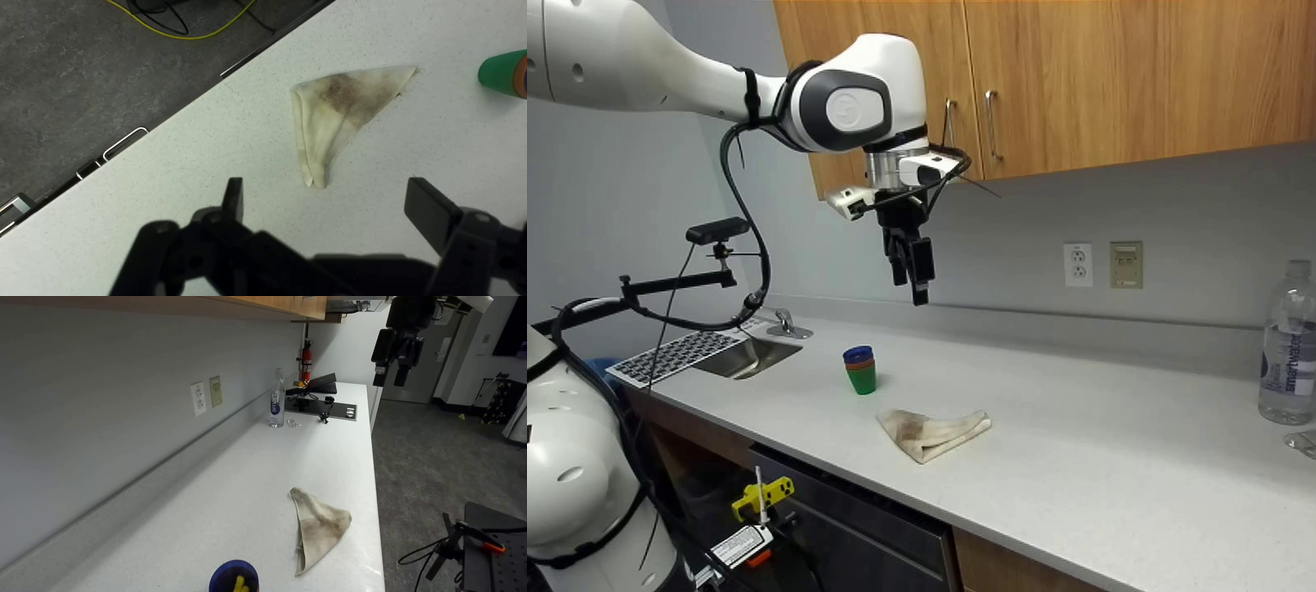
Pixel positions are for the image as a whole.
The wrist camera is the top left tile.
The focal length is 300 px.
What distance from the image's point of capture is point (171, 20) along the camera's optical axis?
1.316 meters

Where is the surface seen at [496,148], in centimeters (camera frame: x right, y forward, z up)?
(44.4, 58.0, -0.1)

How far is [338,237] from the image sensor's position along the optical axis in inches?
23.64

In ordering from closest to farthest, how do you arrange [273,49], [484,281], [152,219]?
[484,281], [273,49], [152,219]

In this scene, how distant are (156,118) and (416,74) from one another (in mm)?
1179

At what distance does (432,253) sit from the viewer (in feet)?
2.084

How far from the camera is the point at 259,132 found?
525mm

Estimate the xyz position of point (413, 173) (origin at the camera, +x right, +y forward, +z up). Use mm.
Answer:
(284, 576, -47)

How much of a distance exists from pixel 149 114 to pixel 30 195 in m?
0.699

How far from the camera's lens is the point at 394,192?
0.585 m

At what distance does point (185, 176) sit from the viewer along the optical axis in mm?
535

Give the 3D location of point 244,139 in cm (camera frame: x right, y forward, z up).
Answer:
(-3.4, 52.6, 1.6)

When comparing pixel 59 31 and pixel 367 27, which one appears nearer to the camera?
pixel 367 27

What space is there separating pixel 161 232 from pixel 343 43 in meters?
0.467

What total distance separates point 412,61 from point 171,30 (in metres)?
1.111

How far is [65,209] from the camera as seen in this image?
20.92 inches

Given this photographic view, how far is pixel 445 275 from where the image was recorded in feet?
0.253

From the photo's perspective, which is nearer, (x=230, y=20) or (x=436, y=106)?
(x=436, y=106)

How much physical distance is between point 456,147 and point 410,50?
21.0cm

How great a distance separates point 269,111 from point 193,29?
0.997 m

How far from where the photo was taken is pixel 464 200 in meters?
0.605

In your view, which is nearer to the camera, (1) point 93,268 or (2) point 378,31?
(2) point 378,31

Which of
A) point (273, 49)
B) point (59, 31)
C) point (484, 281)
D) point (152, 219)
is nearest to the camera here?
point (484, 281)
